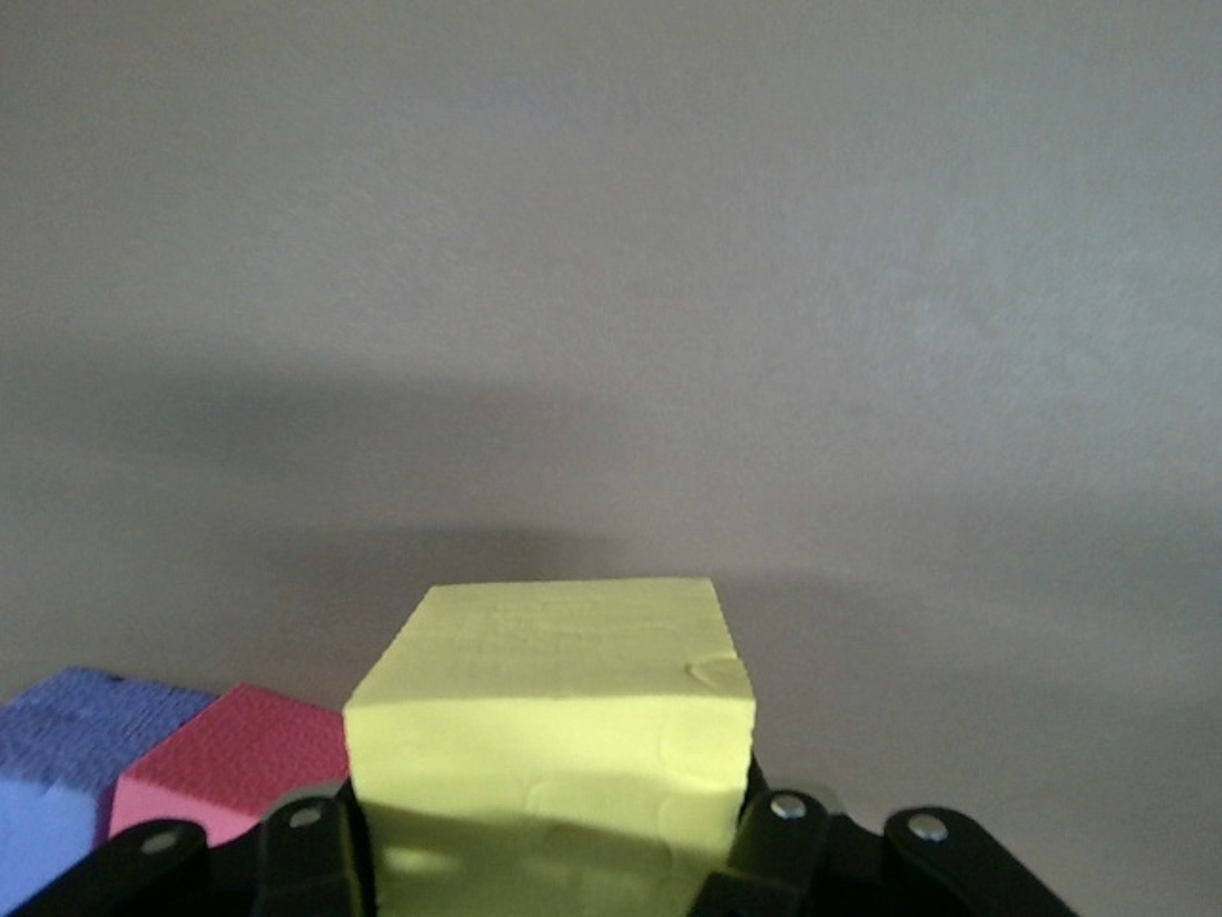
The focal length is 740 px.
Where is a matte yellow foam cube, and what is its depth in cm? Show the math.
Pixel: (548, 734)
Edge pixels: (348, 747), (749, 747)
Apparent size = 749 − 348 = 401 px
Real size ≈ 6.3 cm
Distance from the camera = focal length × real size ÷ apparent size = 740 × 6.3 ÷ 401 = 11.6 cm
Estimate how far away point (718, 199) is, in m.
0.224
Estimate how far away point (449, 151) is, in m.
0.228
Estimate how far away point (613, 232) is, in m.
0.227
